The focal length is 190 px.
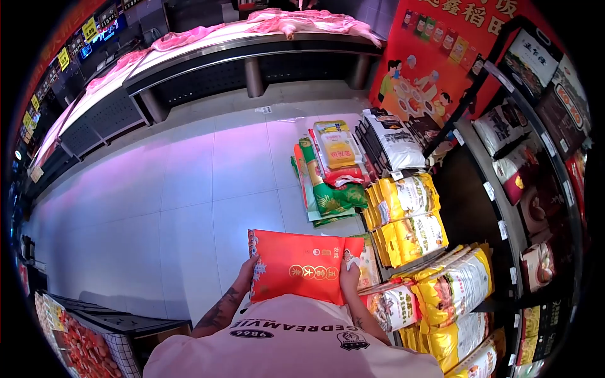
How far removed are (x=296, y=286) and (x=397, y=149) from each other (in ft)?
3.033

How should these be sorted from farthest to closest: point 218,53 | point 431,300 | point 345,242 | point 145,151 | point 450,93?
point 145,151 → point 218,53 → point 450,93 → point 431,300 → point 345,242

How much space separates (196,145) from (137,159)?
73.0 centimetres

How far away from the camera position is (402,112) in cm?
169.6

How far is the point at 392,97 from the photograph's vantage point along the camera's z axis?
175.1 centimetres

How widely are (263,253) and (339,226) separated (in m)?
1.068

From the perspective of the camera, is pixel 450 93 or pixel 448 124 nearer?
pixel 448 124

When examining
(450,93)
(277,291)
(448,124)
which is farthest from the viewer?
(450,93)

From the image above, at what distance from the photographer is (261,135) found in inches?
73.48

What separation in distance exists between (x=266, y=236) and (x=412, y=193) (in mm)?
971

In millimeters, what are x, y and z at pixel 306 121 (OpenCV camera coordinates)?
(25, -743, 1950)

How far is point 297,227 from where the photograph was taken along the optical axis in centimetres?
150.9

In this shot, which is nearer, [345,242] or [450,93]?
[345,242]

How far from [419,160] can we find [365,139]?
42.2cm

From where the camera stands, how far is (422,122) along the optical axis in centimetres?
131.7

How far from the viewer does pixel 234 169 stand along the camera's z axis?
1662mm

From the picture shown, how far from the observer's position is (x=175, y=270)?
1.232 meters

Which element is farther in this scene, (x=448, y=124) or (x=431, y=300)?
(x=448, y=124)

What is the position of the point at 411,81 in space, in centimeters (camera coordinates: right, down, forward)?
(101.4, -104.2, 139.8)

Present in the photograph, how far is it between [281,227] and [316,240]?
92.4 centimetres

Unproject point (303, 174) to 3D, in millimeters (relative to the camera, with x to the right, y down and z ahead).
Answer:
(-7, -133, 1474)

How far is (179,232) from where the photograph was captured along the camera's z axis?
1400 millimetres

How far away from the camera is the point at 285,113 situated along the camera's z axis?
6.642 feet
